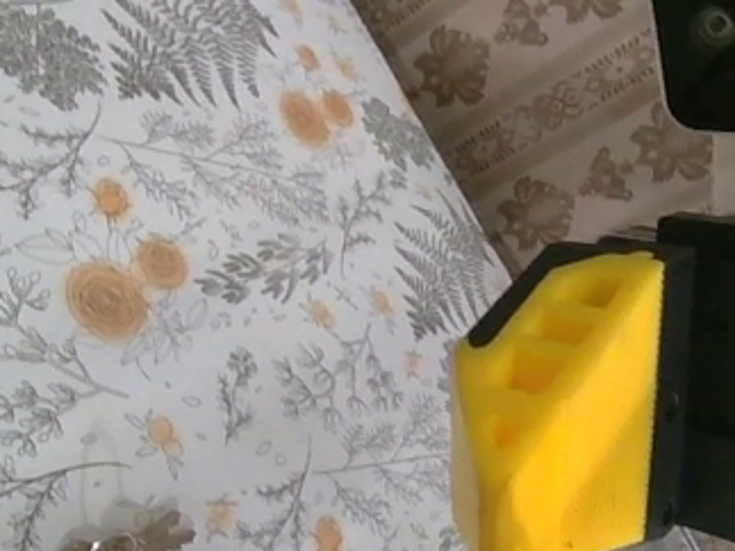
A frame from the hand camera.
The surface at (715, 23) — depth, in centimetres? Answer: 15.5 cm.
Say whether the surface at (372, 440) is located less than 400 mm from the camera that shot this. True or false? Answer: False.
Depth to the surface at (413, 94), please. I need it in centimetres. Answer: 77.3 cm.
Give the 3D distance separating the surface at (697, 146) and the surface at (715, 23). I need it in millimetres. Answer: 543 mm.
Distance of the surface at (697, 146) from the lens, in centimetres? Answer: 66.0 cm.
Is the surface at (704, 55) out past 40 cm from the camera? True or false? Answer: False.
